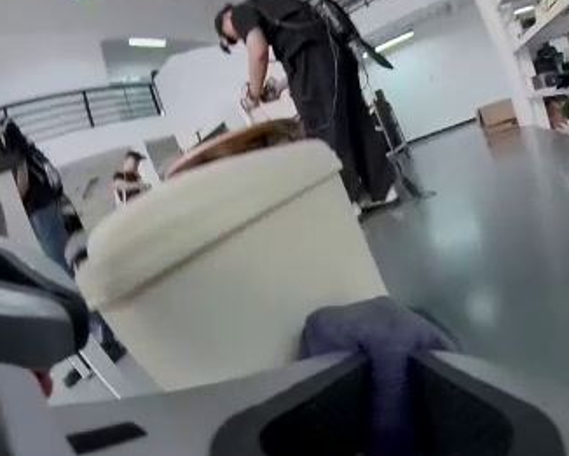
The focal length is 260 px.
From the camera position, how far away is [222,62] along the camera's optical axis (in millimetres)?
4199

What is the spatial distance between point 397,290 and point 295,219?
0.534 meters

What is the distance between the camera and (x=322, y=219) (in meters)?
0.257

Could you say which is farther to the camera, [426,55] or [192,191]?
[426,55]

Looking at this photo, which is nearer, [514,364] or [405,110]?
[514,364]

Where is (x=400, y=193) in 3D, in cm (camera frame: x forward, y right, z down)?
(160.2, 75.0, -23.5)

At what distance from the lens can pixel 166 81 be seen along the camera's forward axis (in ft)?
16.729

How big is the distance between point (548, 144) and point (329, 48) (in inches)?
54.91

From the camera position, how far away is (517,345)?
0.283 meters

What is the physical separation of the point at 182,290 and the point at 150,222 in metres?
0.041

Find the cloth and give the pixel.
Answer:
(379, 381)

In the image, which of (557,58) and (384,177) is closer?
(384,177)

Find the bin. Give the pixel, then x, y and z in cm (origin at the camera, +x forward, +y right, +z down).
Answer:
(238, 259), at (18.4, -3.1, 2.1)

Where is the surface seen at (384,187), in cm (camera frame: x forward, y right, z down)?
(142.9, 56.7, -23.7)

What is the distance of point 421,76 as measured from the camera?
14.722 ft

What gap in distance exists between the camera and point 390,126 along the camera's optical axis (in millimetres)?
2738

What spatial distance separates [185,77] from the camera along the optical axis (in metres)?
4.761

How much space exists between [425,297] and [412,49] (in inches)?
232.11

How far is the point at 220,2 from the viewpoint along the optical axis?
19.188ft
